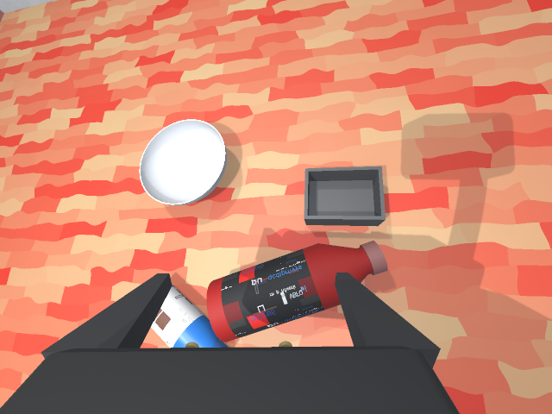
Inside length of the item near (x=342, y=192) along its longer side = 72 mm
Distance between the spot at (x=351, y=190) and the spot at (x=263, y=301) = 158 mm
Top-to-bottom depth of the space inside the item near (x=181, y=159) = 37 mm
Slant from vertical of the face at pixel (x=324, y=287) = 70°
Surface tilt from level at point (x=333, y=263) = 30°
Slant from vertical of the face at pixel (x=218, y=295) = 65°
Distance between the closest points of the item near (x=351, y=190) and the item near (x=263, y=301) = 20 mm
